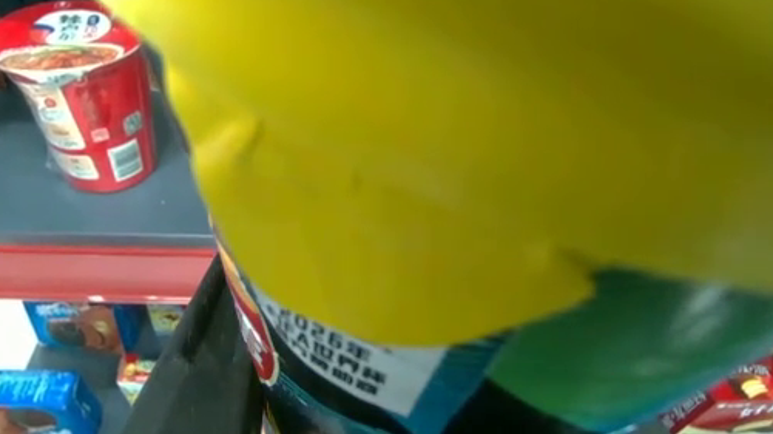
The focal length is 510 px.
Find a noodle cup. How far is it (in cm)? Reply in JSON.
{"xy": [68, 54], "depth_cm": 29.1}
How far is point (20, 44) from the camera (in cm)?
29.9
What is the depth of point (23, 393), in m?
0.58
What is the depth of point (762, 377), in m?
0.62
